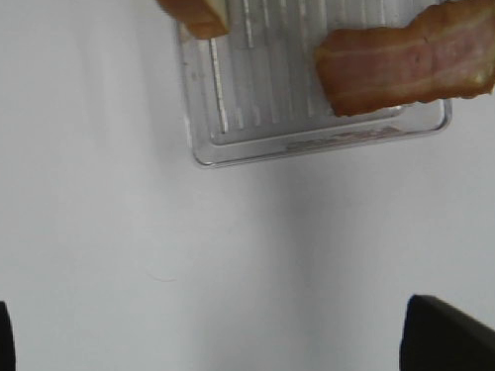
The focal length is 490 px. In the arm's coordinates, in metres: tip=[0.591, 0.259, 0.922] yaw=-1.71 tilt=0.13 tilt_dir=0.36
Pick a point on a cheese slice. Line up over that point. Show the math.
Cheese slice: at (196, 8)
Going straight down, the gripper lands at: (220, 178)
Error right in the image ≈ -0.013 m
Error up in the image ≈ 0.090 m
Image right, in the arm's axes = (cos(yaw), sin(yaw)) = (cos(-1.71), sin(-1.71)) = (-0.139, -0.990)
Image up, in the arm's axes = (-sin(yaw), cos(yaw)) = (0.990, -0.139)
Move = error right * image right + error up * image up = -0.013 * (-0.139, -0.990) + 0.090 * (0.990, -0.139) = (0.091, 0.000) m
Goal = tip + move = (0.591, 0.259) + (0.091, 0.000) = (0.682, 0.259) m
Distance to move = sqrt(0.091^2 + 0.000^2) = 0.091 m
Lined up to begin with (within 0.02 m)? 0.091 >= 0.02, so no
